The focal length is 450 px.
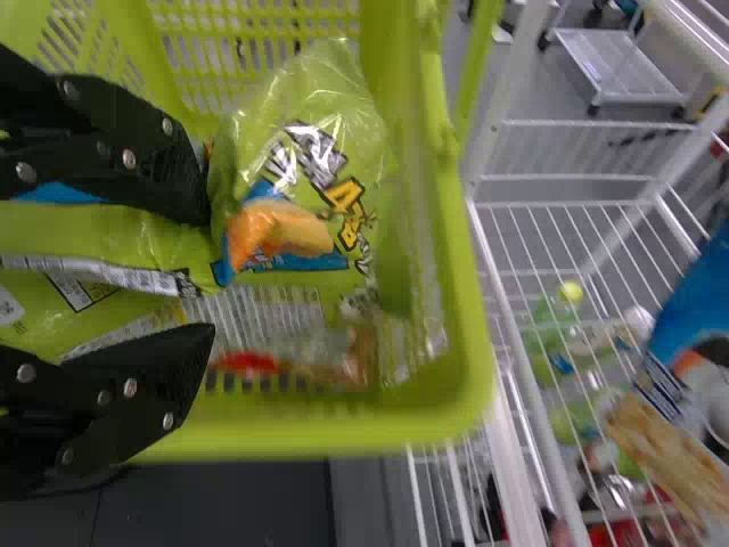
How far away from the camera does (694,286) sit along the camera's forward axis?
32.8 cm

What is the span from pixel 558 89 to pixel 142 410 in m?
2.21

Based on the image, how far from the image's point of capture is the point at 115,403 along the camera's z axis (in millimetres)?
124

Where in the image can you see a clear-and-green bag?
(308, 171)

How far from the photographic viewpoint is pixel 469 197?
0.52m

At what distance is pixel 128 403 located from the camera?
0.420 ft

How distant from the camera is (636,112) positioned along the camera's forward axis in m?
1.88

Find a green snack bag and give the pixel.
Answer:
[103,245]

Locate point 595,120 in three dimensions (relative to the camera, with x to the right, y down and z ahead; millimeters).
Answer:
(931, -624, 1840)

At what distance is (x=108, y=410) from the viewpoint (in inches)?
4.81

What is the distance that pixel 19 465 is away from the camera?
105 millimetres

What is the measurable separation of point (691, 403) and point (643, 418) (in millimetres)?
43

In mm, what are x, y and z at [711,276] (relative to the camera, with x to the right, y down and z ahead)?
(240, 4, 313)

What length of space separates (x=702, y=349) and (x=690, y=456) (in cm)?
8.0

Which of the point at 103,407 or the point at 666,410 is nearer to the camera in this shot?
the point at 103,407

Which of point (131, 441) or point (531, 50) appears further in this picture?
point (531, 50)

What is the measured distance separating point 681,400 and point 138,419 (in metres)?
0.35

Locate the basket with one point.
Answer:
[464, 375]

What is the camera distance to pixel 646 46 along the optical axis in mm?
2072
